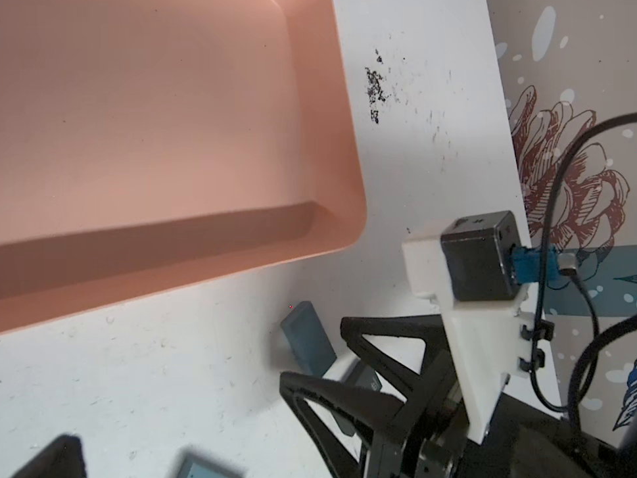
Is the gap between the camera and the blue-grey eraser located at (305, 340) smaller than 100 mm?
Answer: no
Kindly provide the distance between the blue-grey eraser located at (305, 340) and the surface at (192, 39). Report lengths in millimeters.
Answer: 194
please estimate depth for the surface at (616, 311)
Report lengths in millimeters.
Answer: 599
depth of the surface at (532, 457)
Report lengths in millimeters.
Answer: 94
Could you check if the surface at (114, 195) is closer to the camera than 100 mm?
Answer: no
